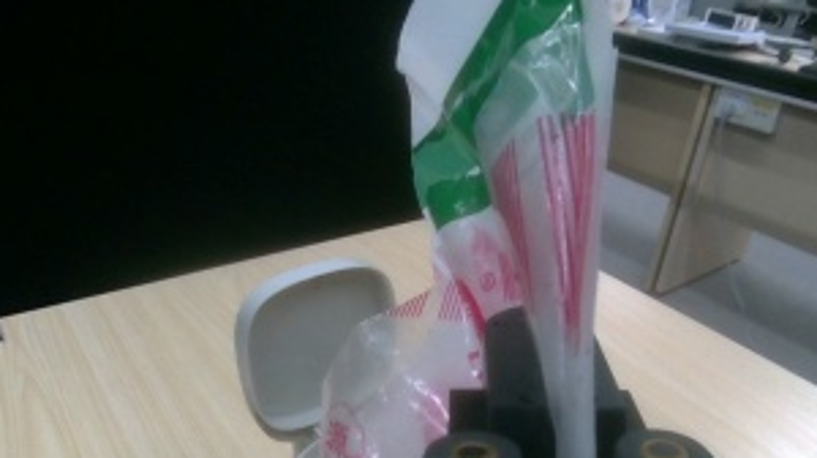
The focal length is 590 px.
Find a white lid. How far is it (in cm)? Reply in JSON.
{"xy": [300, 312], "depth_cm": 24.7}
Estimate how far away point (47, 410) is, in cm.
40.5
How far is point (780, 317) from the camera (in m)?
1.929
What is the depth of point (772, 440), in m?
0.457
